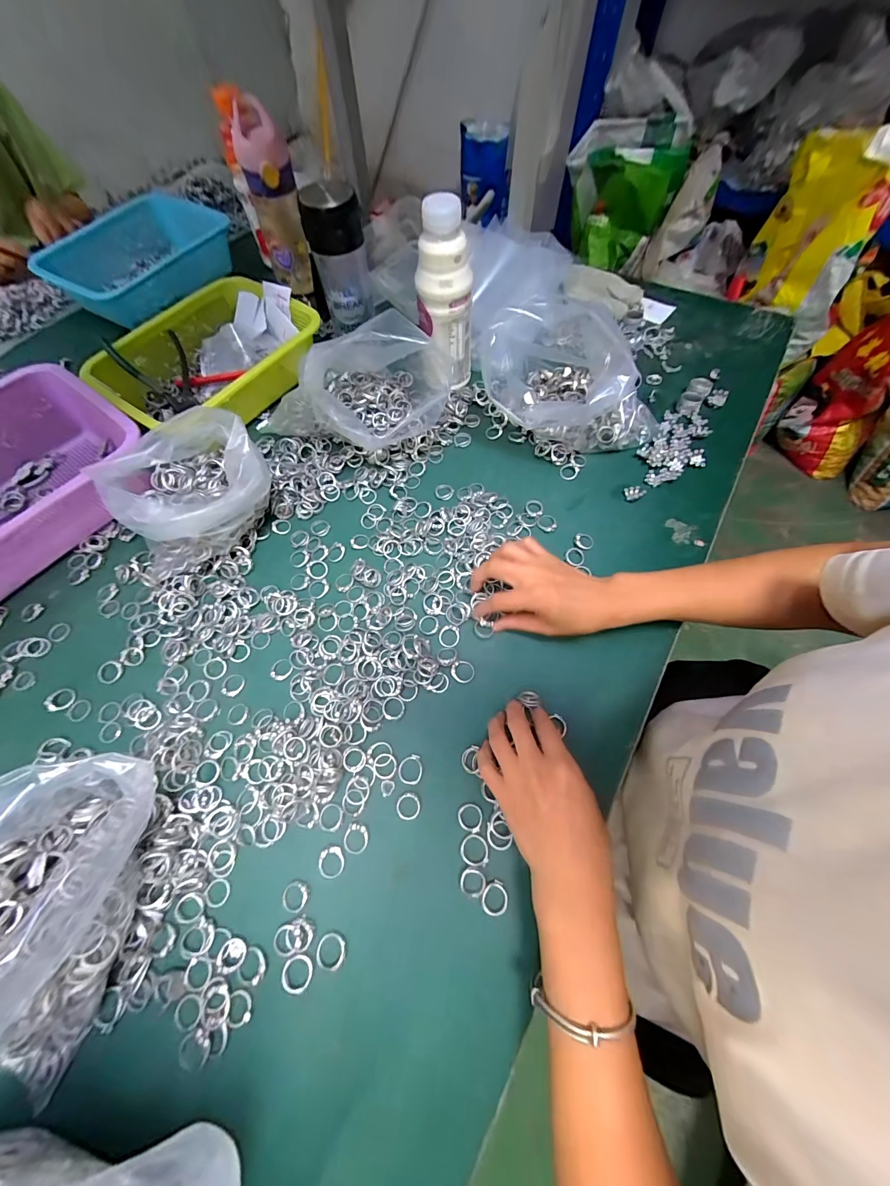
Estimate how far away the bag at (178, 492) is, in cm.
40.5
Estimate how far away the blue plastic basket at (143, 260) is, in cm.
62.4
